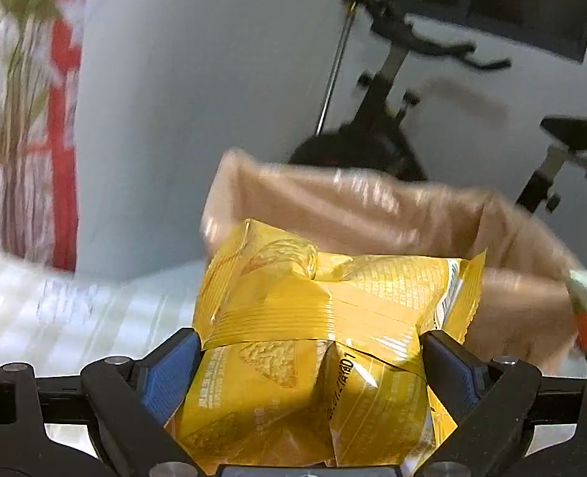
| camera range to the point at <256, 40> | 139.7 centimeters |
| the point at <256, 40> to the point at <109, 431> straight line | 148.8 centimeters |
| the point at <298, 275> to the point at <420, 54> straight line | 108.7 centimeters |
